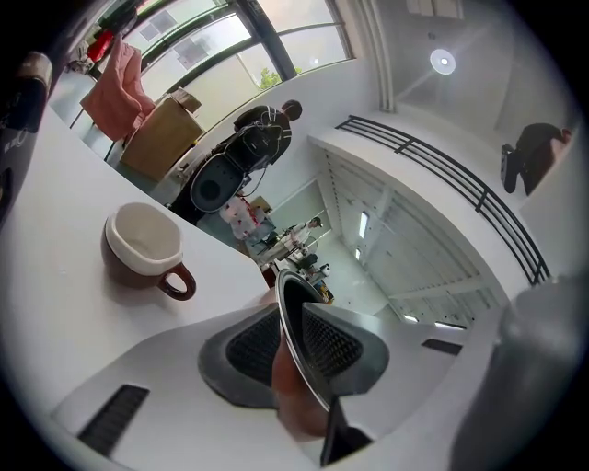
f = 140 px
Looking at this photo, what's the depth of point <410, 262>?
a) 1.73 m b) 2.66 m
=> b
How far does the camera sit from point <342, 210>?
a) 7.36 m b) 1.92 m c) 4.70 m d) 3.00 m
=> c
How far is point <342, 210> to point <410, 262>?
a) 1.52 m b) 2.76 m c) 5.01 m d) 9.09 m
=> b
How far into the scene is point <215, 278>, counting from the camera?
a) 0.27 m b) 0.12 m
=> a
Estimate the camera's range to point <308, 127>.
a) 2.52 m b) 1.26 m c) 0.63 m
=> a
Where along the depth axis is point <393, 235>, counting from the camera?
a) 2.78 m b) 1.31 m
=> a
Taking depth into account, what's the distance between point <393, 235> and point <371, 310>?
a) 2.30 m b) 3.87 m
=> b
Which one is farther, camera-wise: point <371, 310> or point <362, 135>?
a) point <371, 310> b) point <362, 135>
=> a
